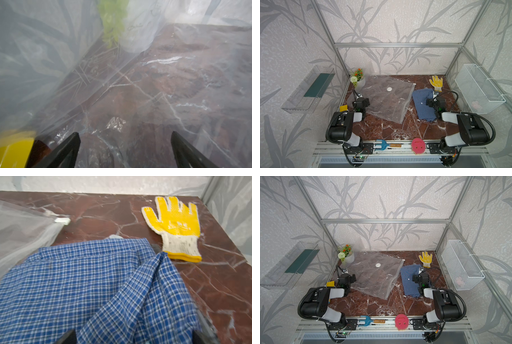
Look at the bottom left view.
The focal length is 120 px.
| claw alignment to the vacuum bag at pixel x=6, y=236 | Left 26.4 cm and up 3.6 cm. |
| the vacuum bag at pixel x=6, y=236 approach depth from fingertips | 17.6 cm. |
